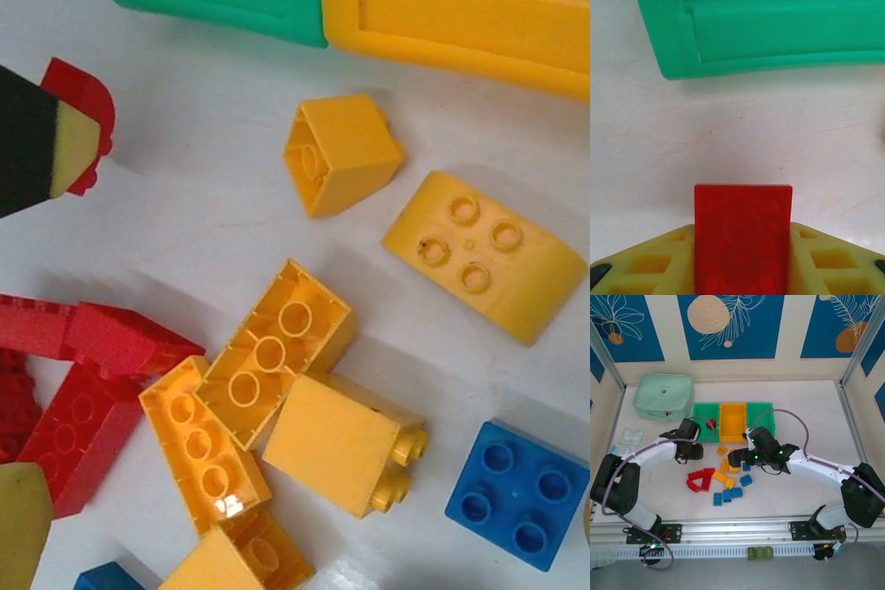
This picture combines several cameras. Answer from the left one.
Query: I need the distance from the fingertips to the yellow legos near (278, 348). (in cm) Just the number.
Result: 10.9
